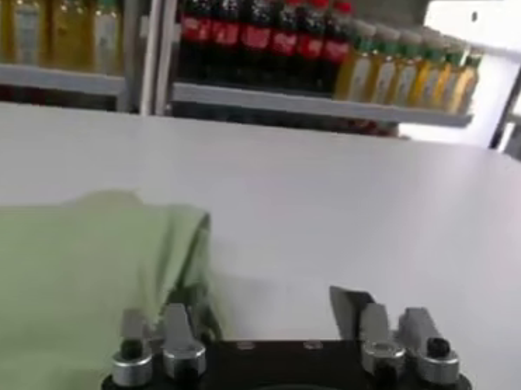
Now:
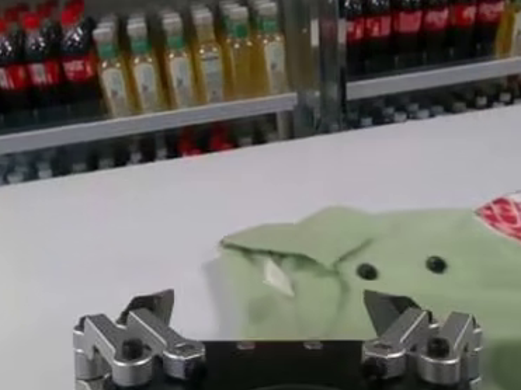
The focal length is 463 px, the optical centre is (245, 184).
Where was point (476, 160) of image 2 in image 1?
[233, 168]
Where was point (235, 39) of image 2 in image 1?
[62, 0]
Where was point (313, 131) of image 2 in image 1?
hidden
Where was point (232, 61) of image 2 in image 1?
[55, 23]
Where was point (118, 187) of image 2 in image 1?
out of view
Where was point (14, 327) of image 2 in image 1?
out of view
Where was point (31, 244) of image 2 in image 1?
out of view
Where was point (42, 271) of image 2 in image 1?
out of view
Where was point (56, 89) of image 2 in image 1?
out of view
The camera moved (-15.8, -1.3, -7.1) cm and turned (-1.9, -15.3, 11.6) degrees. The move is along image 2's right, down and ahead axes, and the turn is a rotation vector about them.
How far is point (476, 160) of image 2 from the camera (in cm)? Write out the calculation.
In image 1: (233, 168)
Lens distortion: small
Corrected for the turn = (233, 168) rotated by (1.9, 15.3, -11.6) degrees = (353, 142)
Parallax in x = 353 - 476 = -123 px
Pixels from centre = 353 - 245 = 108 px
Depth = (focal length * move right - pixels from centre * move ahead) / parallax = (463 * (-15.8) - 108 * (-7.1)) / (-123) = (-7315.4 - (-766.8)) / (-123) = -6548.6 / (-123) = 53.2 cm
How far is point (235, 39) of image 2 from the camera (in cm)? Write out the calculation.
In image 1: (62, 0)
Lens distortion: small
Corrected for the turn = (62, 0) rotated by (1.9, 15.3, -11.6) degrees = (160, 23)
Parallax in x = 160 - 235 = -75 px
Pixels from centre = 160 - 245 = -85 px
Depth = (focal length * move right - pixels from centre * move ahead) / parallax = (463 * (-15.8) - (-85) * (-7.1)) / (-75) = (-7315.4 - 603.5) / (-75) = -7918.9 / (-75) = 105.6 cm
